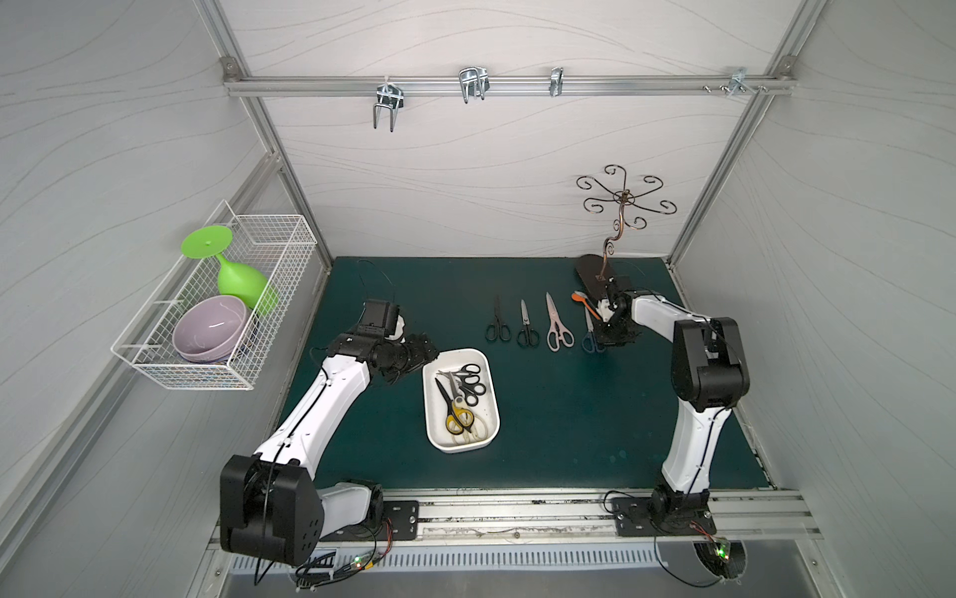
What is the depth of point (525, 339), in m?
1.04
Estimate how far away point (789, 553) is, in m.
0.72
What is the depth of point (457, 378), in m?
0.96
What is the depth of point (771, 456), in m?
0.88
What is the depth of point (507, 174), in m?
1.04
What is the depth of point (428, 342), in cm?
76.2
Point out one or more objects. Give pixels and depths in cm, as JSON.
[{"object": "pink scissors", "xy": [559, 335], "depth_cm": 104.5}, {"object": "large black scissors", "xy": [500, 330], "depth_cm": 106.1}, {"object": "black handled steel scissors", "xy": [529, 336], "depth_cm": 103.3}, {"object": "brown metal hook stand", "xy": [598, 273], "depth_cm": 116.2}]
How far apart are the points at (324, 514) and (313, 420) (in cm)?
11.7
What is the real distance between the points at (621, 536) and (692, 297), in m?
0.77
